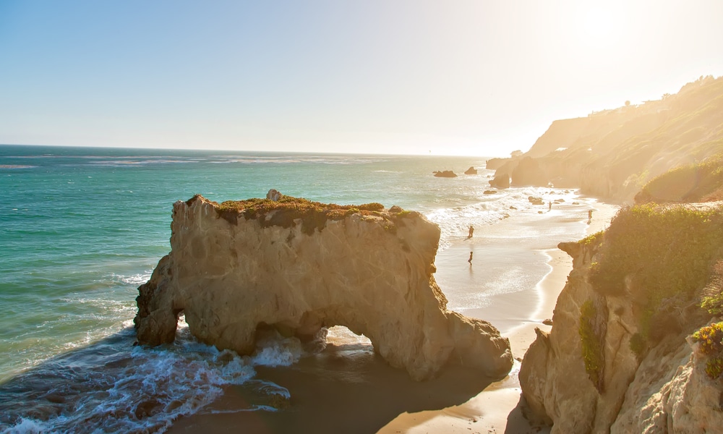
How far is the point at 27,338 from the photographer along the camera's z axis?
62.5 feet

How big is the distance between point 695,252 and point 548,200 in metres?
68.8

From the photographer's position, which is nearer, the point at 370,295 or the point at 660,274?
the point at 660,274

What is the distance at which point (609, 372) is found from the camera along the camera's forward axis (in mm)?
9516

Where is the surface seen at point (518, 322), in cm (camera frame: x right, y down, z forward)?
(857, 577, 2117)

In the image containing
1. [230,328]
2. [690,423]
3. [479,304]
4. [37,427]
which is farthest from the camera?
[479,304]

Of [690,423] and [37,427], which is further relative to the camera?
[37,427]

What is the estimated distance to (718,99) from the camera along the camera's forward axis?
189 ft

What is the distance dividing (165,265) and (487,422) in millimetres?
15975

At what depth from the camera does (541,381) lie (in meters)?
12.5

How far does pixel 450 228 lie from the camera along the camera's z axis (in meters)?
47.5

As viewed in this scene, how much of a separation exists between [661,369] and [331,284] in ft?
38.2

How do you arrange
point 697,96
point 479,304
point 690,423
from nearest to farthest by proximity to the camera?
1. point 690,423
2. point 479,304
3. point 697,96

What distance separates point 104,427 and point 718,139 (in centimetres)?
5579

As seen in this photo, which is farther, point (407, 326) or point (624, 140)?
point (624, 140)

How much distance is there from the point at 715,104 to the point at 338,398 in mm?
71185

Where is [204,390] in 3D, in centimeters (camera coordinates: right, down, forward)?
(-607, 674, 1508)

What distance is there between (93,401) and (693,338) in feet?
59.4

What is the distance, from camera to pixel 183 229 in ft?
60.4

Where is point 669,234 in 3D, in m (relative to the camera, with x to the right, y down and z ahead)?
(7.69, 0.44, 9.70)

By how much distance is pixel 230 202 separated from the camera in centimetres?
1966

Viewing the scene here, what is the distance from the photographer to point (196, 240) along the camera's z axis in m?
18.0

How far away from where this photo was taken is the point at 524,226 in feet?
162
